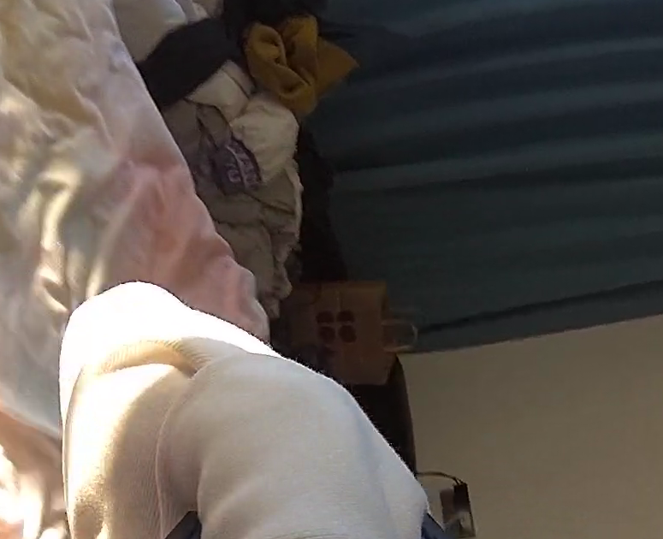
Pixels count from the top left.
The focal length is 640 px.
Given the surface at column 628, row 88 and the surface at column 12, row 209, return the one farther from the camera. The surface at column 628, row 88
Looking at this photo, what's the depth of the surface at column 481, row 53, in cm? ~159cm
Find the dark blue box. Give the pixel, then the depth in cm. Can't see any dark blue box
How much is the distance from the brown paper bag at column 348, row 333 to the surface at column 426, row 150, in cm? ~57cm
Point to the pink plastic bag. Not in view
